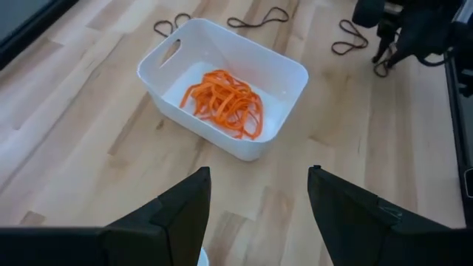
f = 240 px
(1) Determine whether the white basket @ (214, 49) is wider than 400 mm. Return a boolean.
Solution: False
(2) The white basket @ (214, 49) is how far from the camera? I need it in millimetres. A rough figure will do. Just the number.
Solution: 382
